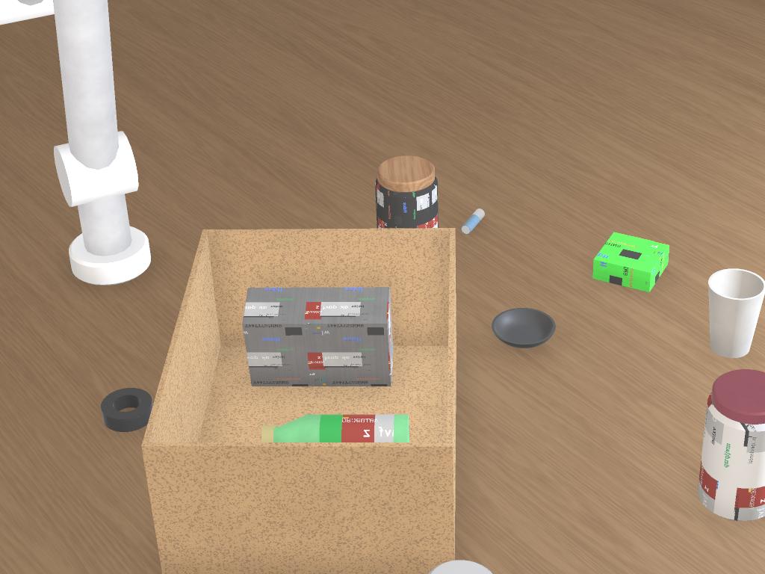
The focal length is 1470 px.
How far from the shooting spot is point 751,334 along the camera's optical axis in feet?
5.80

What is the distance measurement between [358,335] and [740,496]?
46.5 centimetres

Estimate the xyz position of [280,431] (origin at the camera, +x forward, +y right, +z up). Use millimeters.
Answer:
(1626, -113, -160)

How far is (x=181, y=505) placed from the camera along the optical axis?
57.33 inches

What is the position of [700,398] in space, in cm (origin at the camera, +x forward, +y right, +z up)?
(171.8, 37.2, -13.1)

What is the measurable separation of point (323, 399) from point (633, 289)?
452 millimetres

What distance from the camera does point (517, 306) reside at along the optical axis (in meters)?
1.89

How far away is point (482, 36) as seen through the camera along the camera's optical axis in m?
2.59

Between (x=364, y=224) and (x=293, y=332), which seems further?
(x=364, y=224)

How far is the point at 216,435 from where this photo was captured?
168.9 centimetres

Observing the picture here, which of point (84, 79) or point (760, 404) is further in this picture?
point (84, 79)

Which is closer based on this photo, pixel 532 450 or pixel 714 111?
pixel 532 450

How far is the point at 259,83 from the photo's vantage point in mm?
2468

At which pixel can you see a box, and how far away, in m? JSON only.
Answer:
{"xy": [319, 336], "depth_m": 1.702}

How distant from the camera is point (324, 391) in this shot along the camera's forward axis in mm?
1751

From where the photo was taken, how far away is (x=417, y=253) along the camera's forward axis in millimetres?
1746

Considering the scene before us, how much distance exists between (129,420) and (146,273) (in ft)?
1.11

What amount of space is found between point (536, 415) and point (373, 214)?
0.50 metres
